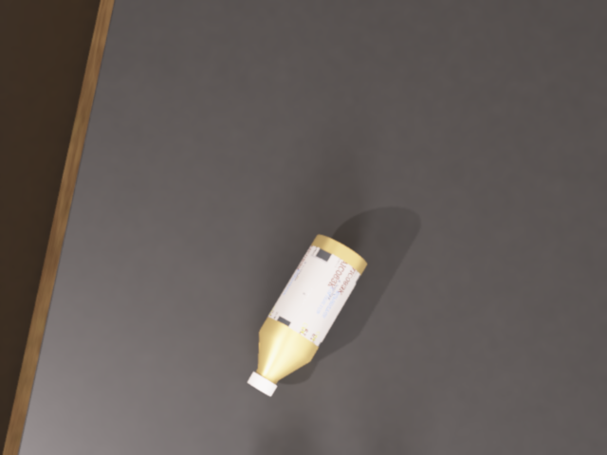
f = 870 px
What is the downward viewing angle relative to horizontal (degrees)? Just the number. 80
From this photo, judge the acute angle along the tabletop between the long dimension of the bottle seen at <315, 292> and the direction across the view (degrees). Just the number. 59
